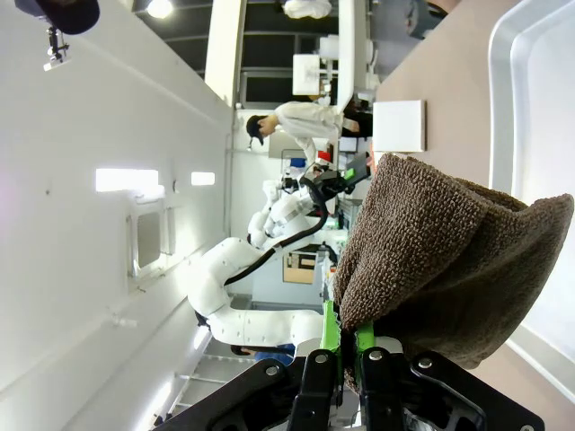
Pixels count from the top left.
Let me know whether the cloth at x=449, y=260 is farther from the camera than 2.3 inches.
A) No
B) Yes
B)
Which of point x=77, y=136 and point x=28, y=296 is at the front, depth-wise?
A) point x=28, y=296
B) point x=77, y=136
A)
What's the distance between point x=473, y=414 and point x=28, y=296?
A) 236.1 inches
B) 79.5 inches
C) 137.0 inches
B)
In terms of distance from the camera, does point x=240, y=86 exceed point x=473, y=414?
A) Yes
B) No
A)
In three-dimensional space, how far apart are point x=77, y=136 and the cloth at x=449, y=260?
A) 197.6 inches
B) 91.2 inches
B)
